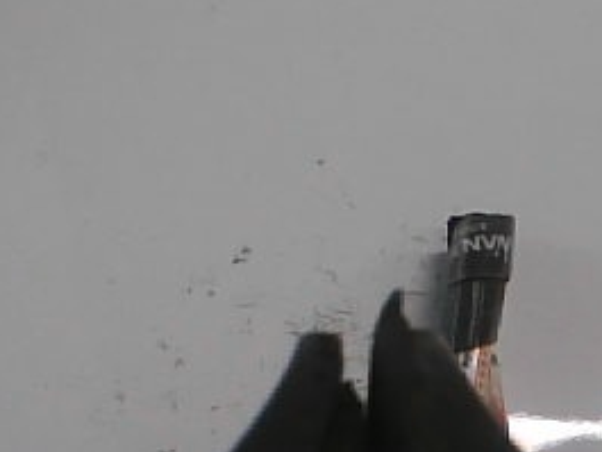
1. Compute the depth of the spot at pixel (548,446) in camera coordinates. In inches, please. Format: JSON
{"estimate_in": 13.9}
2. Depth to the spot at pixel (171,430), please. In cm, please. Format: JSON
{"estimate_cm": 36.1}
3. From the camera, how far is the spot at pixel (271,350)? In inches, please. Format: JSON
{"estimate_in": 14.4}
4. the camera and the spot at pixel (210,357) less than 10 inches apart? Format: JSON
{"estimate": false}
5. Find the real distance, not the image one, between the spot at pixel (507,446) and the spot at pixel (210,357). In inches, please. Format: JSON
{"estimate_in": 11.2}
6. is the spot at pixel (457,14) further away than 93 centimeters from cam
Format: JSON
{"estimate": false}
